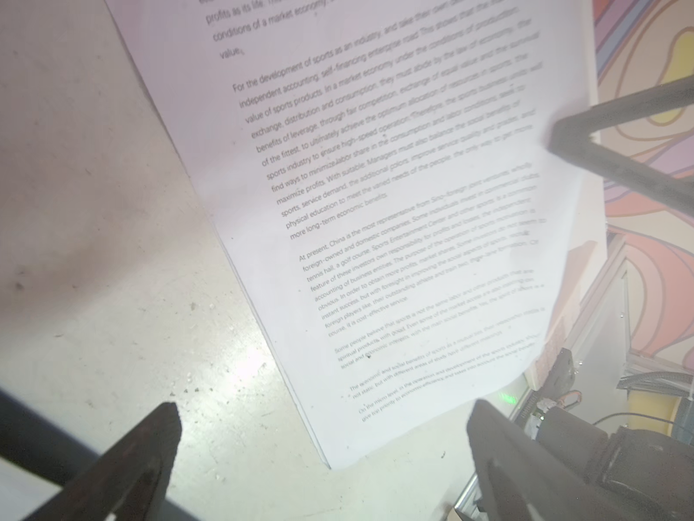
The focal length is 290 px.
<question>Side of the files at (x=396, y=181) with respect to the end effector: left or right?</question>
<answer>right</answer>
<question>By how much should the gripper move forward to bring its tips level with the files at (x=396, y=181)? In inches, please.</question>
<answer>4.5</answer>
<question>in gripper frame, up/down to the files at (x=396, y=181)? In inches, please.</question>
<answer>up 1.8</answer>
